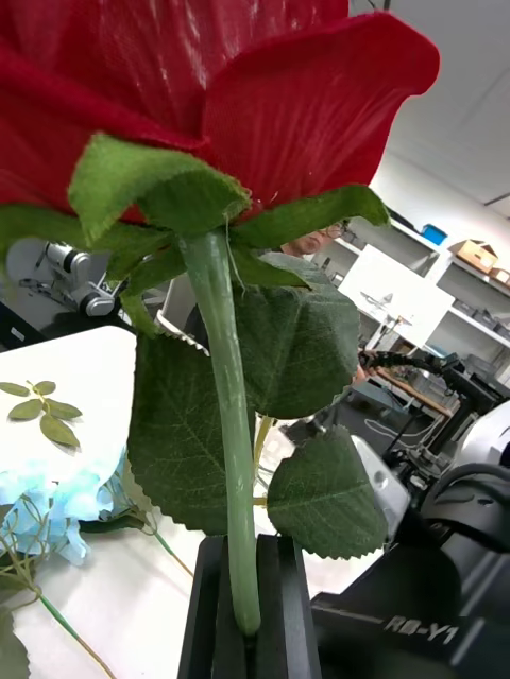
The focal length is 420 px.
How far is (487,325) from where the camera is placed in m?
5.042

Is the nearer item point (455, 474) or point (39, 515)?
point (455, 474)

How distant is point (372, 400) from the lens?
14.803 ft

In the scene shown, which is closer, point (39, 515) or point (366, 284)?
point (39, 515)

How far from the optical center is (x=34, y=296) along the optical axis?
219.1cm

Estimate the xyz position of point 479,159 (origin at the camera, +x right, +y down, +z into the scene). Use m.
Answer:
(2.336, -1.860, 4.246)

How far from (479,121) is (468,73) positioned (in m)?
0.609

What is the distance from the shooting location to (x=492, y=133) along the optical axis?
372.7cm

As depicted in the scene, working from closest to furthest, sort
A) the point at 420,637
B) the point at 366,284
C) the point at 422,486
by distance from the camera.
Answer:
1. the point at 420,637
2. the point at 422,486
3. the point at 366,284

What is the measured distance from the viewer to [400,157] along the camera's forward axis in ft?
16.700

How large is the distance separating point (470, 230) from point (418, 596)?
5.766m

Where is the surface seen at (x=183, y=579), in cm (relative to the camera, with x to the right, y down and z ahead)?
(-7.9, 27.3, 46.9)

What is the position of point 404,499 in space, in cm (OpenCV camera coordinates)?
(6.6, 7.0, 18.1)

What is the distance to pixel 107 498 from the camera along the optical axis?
451mm

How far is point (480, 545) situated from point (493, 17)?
3.519m

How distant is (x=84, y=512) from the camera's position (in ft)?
1.336

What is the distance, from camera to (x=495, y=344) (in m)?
5.058

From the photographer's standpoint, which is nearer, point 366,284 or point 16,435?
point 16,435

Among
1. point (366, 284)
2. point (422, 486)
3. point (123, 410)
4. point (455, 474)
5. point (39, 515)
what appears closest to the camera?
point (455, 474)

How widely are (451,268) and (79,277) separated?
453.1 cm

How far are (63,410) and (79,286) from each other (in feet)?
5.249

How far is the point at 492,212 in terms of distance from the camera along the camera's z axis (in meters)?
5.038

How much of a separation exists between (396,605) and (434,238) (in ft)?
18.415
